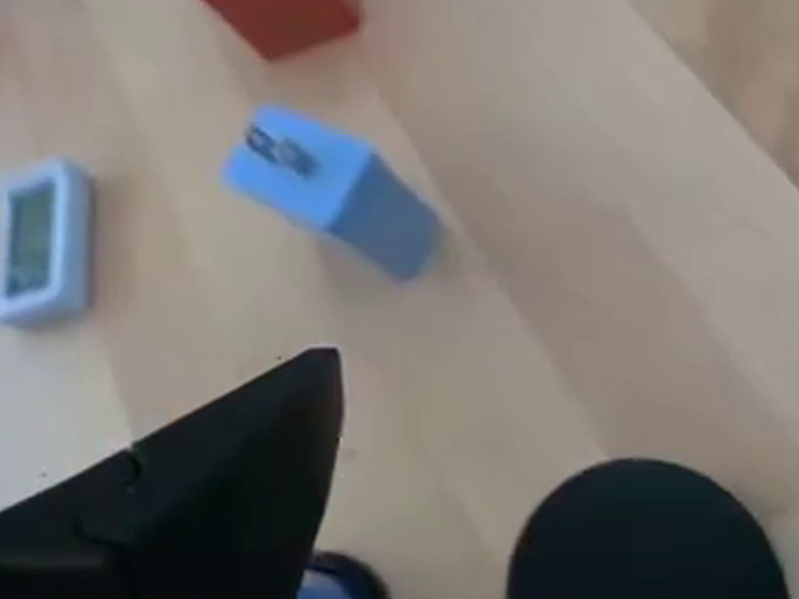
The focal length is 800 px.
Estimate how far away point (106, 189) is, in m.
0.330
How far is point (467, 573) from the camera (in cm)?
23.4
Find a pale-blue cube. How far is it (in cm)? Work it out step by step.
Location: (301, 165)
Opposite edges: (316, 231), (366, 141)
Apparent size = sqrt((366 - 316)**2 + (231 - 141)**2) = 103 px
Real size ~ 3.0 cm
Depth = focal length * real size / apparent size = 800 * 3.0 / 103 = 23.3 cm
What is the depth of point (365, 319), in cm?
27.3
